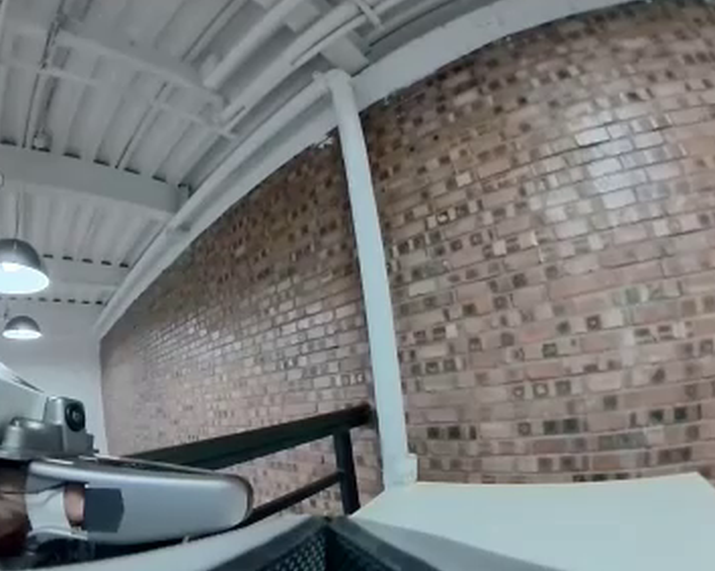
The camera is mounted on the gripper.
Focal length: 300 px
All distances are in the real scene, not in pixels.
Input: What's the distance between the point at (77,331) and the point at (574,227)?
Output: about 5.84 m
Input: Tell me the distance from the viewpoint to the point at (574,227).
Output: about 0.91 m
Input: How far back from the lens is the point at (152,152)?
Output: about 2.08 m
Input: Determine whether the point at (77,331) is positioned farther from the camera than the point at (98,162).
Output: yes
